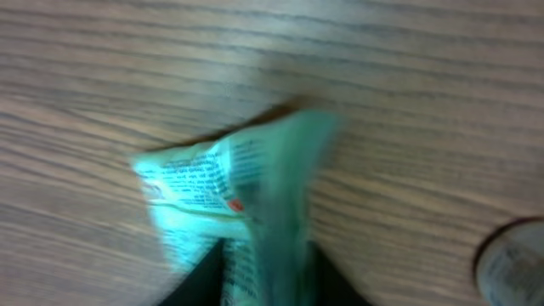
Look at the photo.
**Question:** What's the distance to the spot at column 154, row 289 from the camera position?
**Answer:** approximately 188mm

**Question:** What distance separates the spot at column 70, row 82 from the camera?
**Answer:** approximately 153mm

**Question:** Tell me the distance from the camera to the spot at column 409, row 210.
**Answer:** approximately 162mm

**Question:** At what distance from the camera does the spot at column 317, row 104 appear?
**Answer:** approximately 149mm

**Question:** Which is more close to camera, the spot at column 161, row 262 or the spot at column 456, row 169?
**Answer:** the spot at column 456, row 169

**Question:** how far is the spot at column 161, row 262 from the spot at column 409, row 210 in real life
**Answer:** approximately 160mm

